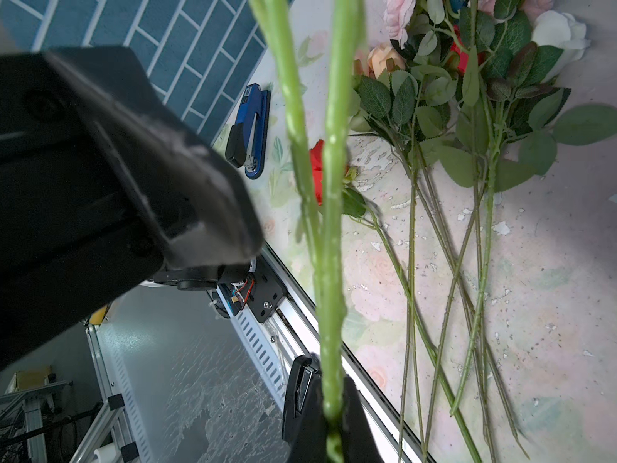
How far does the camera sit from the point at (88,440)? 62.7 cm
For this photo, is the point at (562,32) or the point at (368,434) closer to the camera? The point at (368,434)
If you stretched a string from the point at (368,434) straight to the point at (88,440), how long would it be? 86.6 cm
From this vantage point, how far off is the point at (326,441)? 6.5 cm
